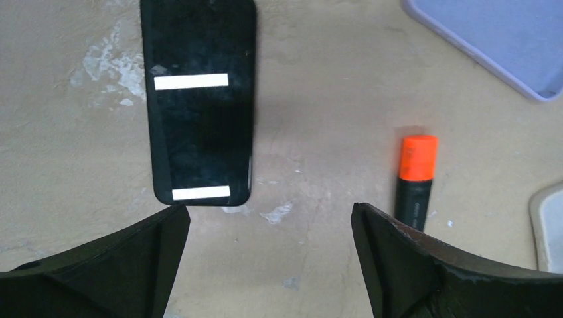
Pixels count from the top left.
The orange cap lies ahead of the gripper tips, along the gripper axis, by 6.8 centimeters.
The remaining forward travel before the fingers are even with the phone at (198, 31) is 9.9 centimeters.
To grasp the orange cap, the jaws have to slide right.
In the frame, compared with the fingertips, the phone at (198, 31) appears higher.
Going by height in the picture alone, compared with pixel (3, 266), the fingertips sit higher.
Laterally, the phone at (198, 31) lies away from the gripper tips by 4.7 centimeters left.
